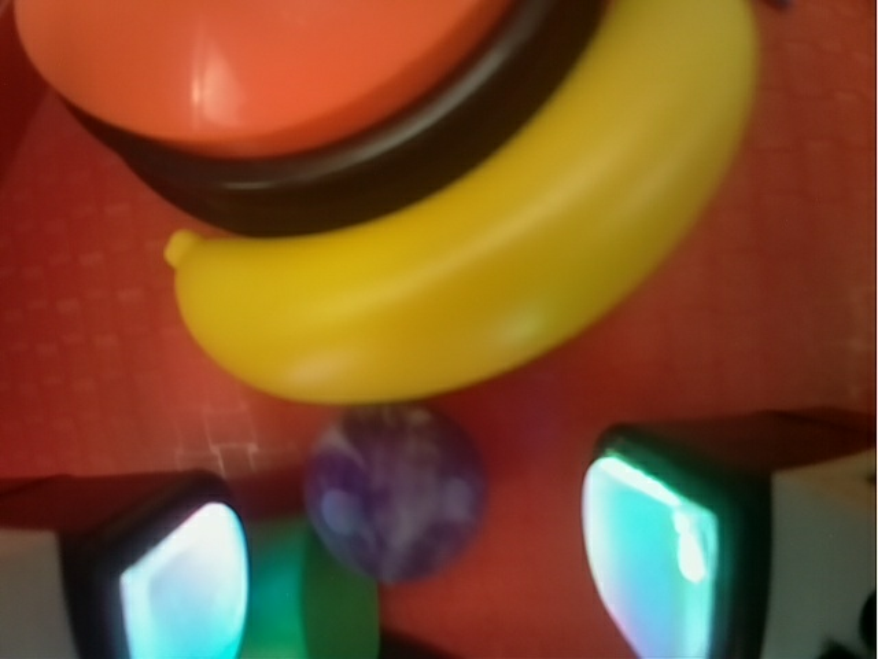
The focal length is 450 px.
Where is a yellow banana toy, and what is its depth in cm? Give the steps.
Location: (468, 261)
Edge pixels: (222, 366), (755, 84)
Size in the image = sqrt((755 - 222)**2 + (366 - 84)**2) = 603 px
Actual size ~ 7.7 cm
Distance = focal length * actual size / size in the image = 450 * 7.7 / 603 = 5.7 cm
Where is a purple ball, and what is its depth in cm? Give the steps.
Location: (393, 490)
Edge pixels: (305, 494), (486, 494)
Size in the image = 486 - 305 = 181 px
Actual size ~ 2.5 cm
Distance = focal length * actual size / size in the image = 450 * 2.5 / 181 = 6.2 cm
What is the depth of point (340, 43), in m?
0.043
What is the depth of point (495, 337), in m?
0.055
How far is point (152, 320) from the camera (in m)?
0.085
